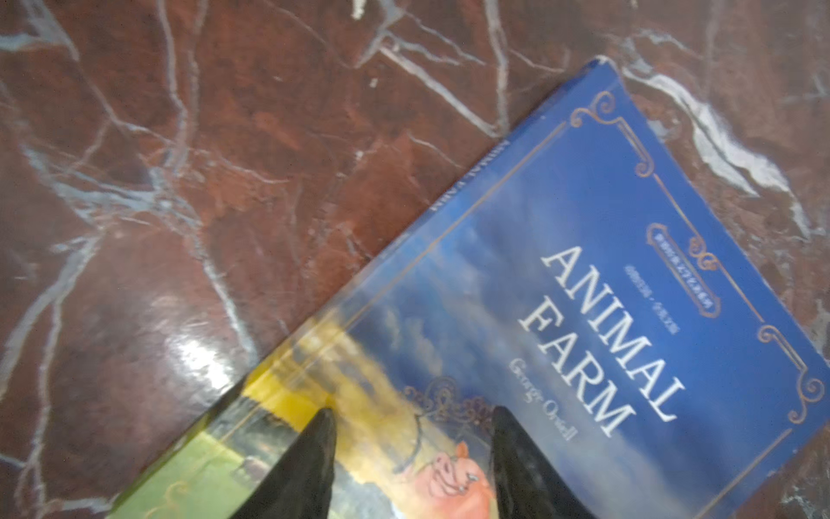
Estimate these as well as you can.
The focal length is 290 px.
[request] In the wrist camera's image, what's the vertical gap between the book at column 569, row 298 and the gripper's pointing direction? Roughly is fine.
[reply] Up: 29 millimetres
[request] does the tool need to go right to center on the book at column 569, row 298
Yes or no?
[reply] Yes
